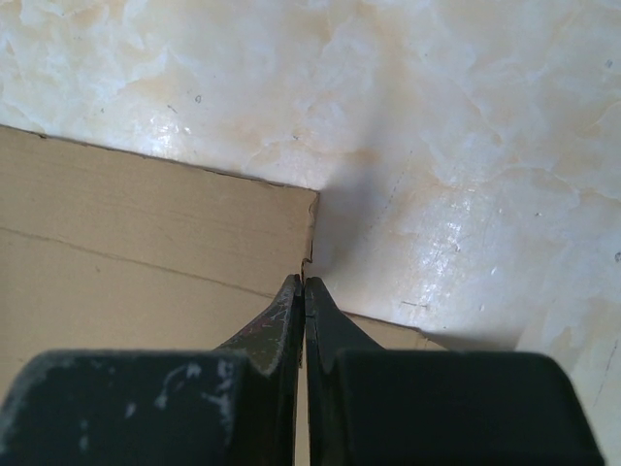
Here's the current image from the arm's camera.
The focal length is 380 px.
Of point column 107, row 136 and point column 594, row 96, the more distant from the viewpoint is point column 107, row 136.
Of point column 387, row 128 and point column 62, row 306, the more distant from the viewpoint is point column 62, row 306.
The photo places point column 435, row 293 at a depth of 19 centimetres.
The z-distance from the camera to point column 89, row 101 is 19 centimetres.
